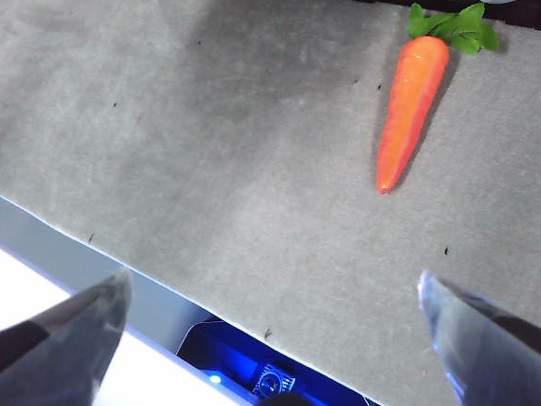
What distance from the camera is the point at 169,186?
43.3 centimetres

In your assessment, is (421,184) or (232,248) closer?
(421,184)

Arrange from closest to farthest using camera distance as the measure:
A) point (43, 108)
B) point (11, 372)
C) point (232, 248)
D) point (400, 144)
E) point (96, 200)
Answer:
point (11, 372), point (400, 144), point (232, 248), point (96, 200), point (43, 108)

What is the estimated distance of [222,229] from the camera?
40.2 cm

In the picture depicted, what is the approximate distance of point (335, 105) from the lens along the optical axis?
0.405m

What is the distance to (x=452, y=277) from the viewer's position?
32.9cm

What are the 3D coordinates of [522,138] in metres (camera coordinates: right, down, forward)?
(0.208, -0.053, 0.343)

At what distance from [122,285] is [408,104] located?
300mm

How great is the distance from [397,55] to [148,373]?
37.7 centimetres

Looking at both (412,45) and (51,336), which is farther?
(412,45)

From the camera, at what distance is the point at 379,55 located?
1.335 ft

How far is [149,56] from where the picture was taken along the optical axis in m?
0.499

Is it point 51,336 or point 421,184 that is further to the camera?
point 421,184

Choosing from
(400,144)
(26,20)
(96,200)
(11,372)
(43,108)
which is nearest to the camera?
(11,372)

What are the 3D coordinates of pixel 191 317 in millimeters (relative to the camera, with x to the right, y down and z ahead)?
(-222, 321, 1186)

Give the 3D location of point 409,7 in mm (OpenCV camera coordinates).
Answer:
(137, -192, 412)

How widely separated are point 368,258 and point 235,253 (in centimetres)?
12.2

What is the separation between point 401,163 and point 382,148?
0.021 m

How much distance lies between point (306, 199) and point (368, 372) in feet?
0.504

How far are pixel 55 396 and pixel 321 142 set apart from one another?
335mm

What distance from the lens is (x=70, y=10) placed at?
0.568 meters

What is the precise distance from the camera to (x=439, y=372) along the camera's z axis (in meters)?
0.312

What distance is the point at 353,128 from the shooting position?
39.3cm
